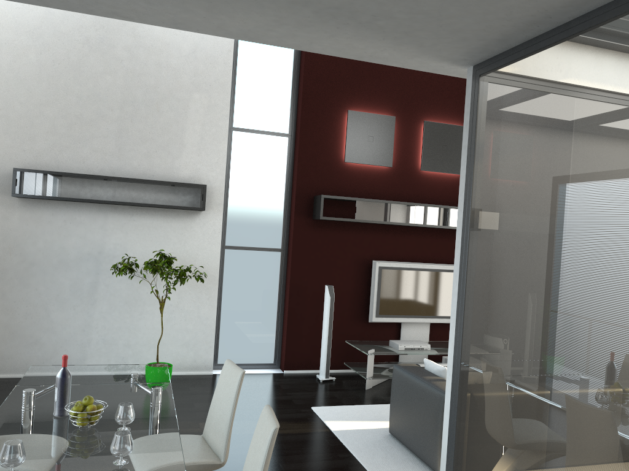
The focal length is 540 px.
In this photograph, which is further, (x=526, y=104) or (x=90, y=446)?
(x=90, y=446)

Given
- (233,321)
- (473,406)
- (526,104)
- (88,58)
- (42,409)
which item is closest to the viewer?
(526,104)

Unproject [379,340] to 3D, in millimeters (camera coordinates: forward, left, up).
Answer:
(7322, -871, -1416)

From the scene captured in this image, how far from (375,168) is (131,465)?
5.44 metres

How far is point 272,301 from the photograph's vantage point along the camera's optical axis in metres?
7.08

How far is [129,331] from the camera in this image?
20.8 ft

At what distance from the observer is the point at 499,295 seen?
2.42m

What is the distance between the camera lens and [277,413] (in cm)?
540

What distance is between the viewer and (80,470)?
2320 millimetres

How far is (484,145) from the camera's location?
259 centimetres

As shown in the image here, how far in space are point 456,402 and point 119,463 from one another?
1594 millimetres

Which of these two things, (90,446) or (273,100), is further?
(273,100)

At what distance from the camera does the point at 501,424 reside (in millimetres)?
2354

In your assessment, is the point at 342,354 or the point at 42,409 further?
the point at 342,354

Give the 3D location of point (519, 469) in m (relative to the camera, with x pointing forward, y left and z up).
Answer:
(2.23, -0.84, -0.96)

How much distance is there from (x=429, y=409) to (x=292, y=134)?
4.06 meters

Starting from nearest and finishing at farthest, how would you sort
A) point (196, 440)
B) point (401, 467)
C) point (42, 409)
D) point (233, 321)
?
point (42, 409)
point (196, 440)
point (401, 467)
point (233, 321)

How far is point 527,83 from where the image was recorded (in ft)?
7.64

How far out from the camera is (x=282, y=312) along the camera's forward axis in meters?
7.11

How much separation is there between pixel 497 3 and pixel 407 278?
17.8 ft

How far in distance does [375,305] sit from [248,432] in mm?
2757

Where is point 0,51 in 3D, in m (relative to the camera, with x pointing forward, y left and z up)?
(5.88, 3.39, 1.99)

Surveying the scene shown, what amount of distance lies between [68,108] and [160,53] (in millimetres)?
1222
